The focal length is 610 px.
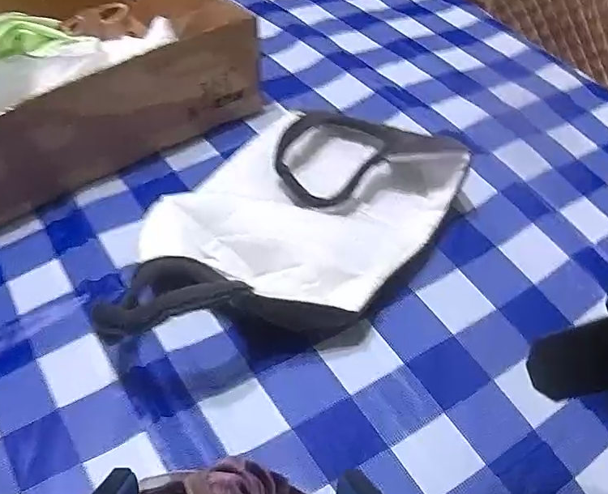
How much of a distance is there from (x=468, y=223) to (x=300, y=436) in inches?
5.81

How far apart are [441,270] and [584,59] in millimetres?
848

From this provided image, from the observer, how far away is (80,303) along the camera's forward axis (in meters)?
0.262

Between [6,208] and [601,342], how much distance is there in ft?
0.917

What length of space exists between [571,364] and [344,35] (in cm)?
35.6

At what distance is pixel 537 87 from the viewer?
0.407 meters

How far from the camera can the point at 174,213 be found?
0.872 ft

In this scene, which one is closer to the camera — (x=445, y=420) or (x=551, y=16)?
(x=445, y=420)

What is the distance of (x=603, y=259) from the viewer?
0.962 ft

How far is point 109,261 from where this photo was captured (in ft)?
0.915

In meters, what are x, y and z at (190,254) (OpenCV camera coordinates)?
(-0.048, 0.003, 0.257)

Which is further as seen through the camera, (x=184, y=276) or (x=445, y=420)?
(x=184, y=276)

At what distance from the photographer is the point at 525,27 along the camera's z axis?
1.011 m

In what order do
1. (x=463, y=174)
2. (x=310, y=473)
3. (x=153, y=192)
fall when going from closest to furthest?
(x=310, y=473)
(x=463, y=174)
(x=153, y=192)

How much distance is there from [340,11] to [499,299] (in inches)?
11.86

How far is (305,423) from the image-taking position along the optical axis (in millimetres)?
227

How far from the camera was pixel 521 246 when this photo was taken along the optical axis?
0.972ft

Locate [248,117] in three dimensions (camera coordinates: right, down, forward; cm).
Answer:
(-3.3, -8.0, 36.5)

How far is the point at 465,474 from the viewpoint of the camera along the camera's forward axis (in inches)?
8.39

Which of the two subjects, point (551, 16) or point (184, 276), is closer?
point (184, 276)

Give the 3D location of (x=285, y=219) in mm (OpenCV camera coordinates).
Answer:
(-8, -12, 268)

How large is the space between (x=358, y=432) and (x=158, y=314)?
0.089m

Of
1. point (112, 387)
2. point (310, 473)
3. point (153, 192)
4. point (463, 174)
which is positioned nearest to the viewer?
point (310, 473)
